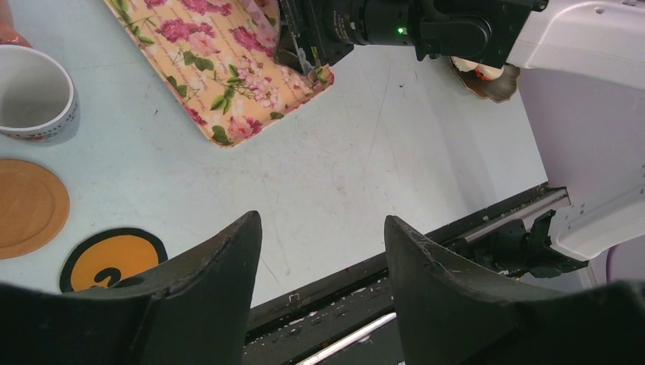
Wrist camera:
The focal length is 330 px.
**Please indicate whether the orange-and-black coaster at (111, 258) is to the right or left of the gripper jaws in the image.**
left

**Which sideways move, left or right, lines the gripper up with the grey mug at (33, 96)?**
left

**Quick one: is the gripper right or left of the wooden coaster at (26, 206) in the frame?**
right

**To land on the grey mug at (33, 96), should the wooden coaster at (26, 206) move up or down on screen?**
up

